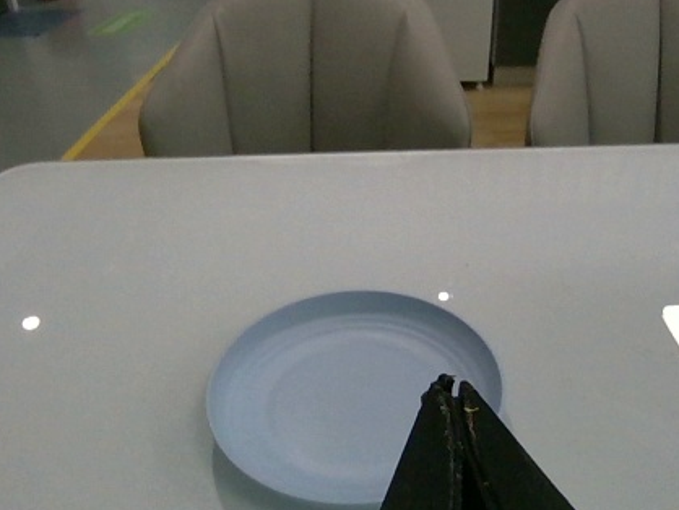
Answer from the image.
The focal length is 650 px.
Any idea how far the surface at [359, 17] is from the surface at [112, 400], in centimetres? Tell me briefly. -> The distance separating the surface at [359, 17] and the surface at [112, 400] is roughly 69.1 centimeters.
Any idea how far the surface at [429, 489] is from the surface at [600, 25], in centimetres? Tell me briefly. -> The distance separating the surface at [429, 489] and the surface at [600, 25] is roughly 100.8 centimeters.
Any idea how far the surface at [650, 249] is from the surface at [447, 427], in centimetres? Tell me briefly. -> The distance separating the surface at [650, 249] and the surface at [447, 427] is roughly 58.9 centimeters.
